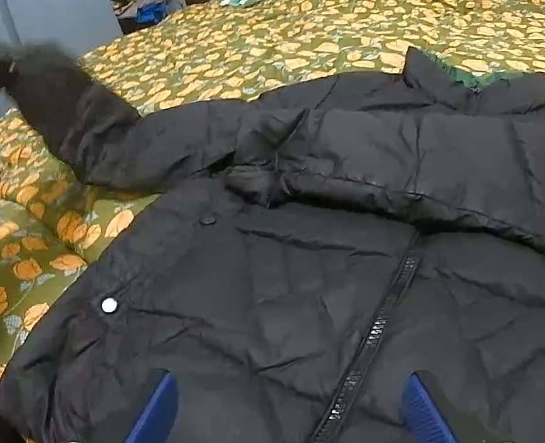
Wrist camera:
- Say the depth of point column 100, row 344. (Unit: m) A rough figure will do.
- ~0.23 metres.
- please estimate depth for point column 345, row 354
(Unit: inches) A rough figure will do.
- ~7 inches.
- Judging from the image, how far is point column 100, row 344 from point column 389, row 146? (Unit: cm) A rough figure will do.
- ~27 centimetres.
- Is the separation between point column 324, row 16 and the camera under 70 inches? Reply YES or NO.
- YES.
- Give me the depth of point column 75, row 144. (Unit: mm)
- ~387 millimetres.
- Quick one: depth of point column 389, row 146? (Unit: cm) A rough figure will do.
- ~32 centimetres.
